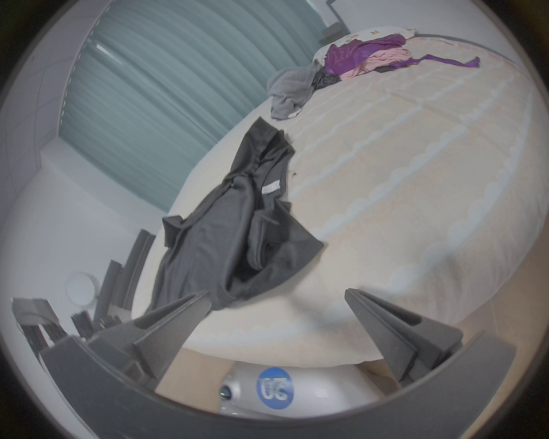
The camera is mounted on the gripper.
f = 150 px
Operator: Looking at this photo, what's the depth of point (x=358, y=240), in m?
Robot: 0.118 m from the camera.
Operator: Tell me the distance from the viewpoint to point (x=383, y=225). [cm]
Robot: Depth: 10.9 cm.
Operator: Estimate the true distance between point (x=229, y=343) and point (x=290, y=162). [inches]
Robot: They're about 11.2 in apart.
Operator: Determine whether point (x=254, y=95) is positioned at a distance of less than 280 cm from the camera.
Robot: Yes
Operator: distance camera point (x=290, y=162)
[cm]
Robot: 24.8 cm from the camera.
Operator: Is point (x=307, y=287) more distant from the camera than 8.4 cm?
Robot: Yes
